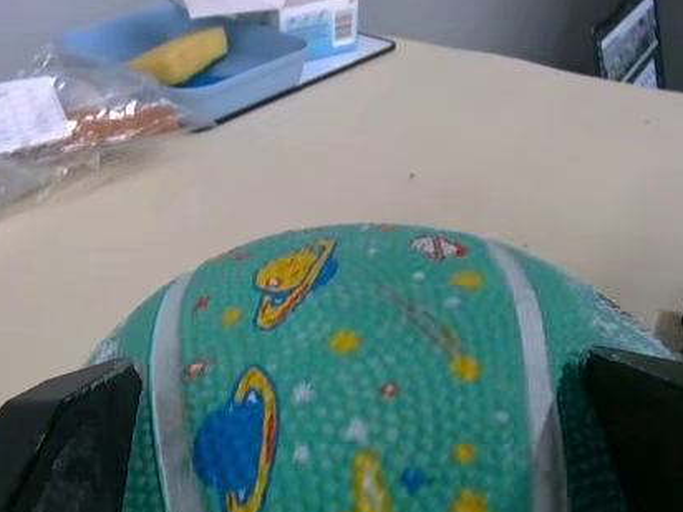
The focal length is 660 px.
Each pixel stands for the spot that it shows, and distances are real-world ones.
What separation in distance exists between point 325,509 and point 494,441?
0.078ft

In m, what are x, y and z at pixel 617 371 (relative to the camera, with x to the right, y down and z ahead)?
(0.037, 0.015, 0.088)

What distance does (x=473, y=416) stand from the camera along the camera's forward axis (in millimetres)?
87

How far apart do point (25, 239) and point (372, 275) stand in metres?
0.391

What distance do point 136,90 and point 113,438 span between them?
0.488m

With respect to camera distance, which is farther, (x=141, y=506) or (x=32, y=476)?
(x=141, y=506)

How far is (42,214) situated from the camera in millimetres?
461

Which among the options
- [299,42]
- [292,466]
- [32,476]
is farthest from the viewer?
[299,42]

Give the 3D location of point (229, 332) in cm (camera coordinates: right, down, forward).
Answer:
(-1.8, 1.2, 10.3)

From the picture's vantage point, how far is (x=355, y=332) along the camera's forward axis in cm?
9.7

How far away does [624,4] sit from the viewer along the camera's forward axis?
0.899 metres

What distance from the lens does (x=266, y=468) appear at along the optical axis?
0.084m

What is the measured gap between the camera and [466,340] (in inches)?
3.81

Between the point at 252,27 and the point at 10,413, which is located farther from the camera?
the point at 252,27

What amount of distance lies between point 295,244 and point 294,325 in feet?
0.091

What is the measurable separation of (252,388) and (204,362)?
1.0 centimetres

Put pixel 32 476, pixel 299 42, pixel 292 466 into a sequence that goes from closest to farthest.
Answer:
1. pixel 32 476
2. pixel 292 466
3. pixel 299 42

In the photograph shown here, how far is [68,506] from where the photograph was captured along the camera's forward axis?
0.227 feet

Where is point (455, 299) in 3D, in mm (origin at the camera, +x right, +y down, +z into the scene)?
(18, 7, 105)

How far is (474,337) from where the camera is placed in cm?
9.7

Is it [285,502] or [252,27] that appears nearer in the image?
[285,502]

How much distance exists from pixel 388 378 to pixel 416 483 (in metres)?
0.015

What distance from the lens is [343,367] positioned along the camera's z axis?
9.2 cm
